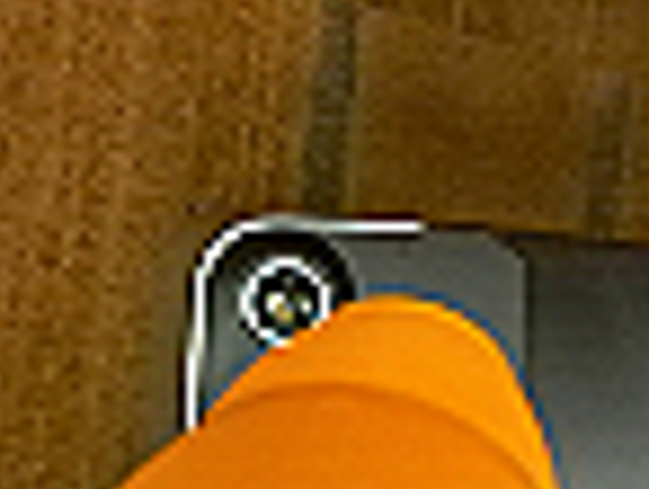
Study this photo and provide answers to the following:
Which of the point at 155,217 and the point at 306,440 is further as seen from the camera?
the point at 155,217

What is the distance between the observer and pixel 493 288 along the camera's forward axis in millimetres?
550

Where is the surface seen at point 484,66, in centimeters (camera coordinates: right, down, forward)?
(17.1, -18.8, 86.2)

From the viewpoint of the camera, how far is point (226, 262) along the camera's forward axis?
1.694 ft

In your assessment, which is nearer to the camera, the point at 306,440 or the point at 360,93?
the point at 306,440

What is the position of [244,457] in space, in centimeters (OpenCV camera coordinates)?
(-1.2, 3.3, 12.4)

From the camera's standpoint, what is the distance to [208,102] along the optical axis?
31.33 inches

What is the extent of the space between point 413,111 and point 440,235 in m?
0.318

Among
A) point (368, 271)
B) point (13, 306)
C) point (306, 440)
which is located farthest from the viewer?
point (13, 306)

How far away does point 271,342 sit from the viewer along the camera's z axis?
1.667 ft

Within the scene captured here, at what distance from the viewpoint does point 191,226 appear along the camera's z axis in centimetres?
78.8

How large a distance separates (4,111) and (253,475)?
2.342 feet

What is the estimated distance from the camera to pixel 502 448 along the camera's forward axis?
0.147 meters

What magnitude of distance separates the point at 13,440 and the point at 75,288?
147 mm

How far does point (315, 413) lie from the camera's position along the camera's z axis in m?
0.140

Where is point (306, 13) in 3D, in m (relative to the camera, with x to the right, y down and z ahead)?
(-0.015, -0.225, 0.818)

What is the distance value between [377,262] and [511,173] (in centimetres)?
37.7

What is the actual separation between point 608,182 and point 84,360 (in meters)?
0.584

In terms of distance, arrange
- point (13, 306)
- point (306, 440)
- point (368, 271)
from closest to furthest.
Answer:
point (306, 440) → point (368, 271) → point (13, 306)

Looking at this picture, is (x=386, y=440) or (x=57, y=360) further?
(x=57, y=360)

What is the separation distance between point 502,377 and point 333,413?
0.061 m

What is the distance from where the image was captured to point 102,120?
30.64 inches

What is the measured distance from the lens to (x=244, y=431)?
0.134m
